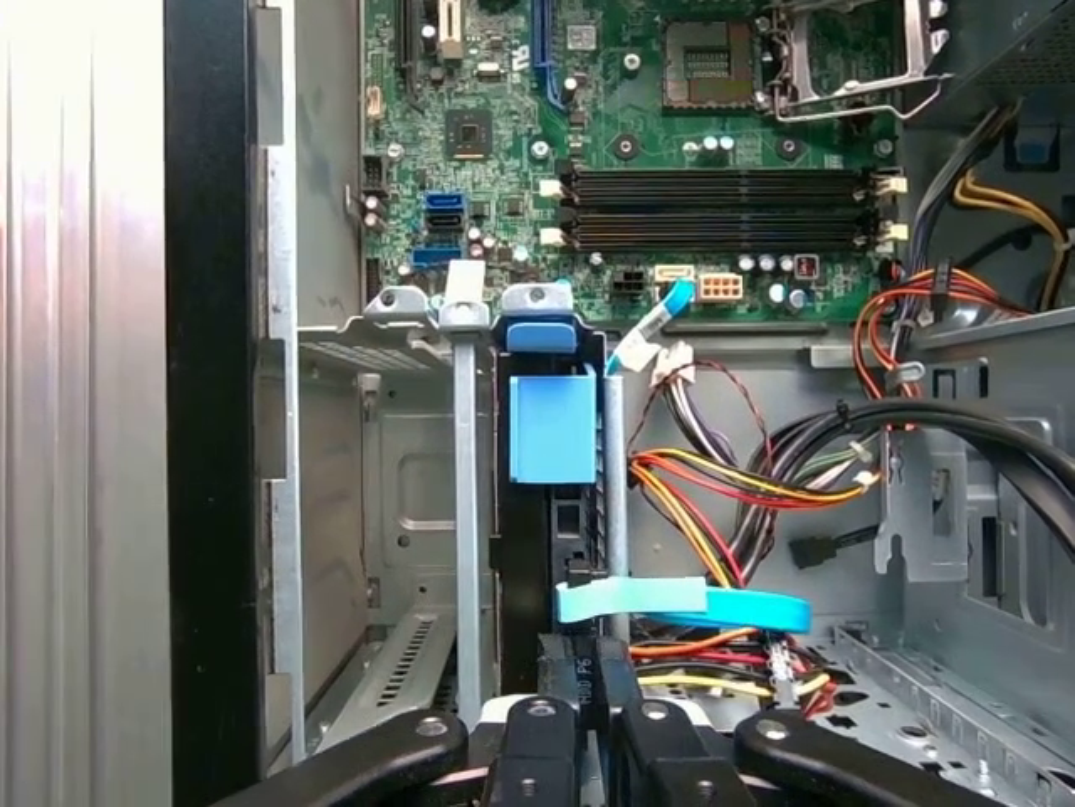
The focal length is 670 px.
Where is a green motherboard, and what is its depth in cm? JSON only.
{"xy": [629, 88], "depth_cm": 30.3}
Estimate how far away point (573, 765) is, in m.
0.095
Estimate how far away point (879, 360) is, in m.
0.284
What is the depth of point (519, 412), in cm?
16.2
